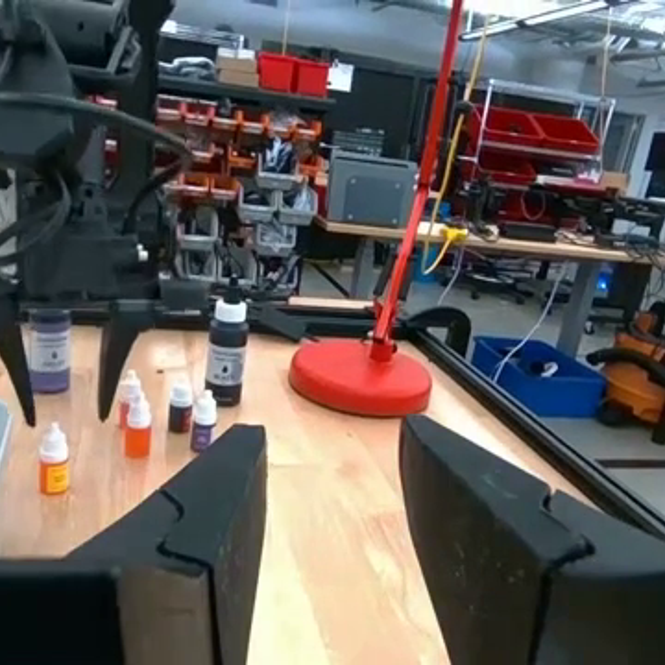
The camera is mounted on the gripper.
**Question:** Should a rope on the small orange bottle at 139,409 be pulled leftwards to centre it in the frame?
**Answer:** no

**Question:** Viewed in portrait after an anticlockwise quarter-turn, does the small orange bottle at 139,409 lie toward the bottom or top?
**Answer:** bottom

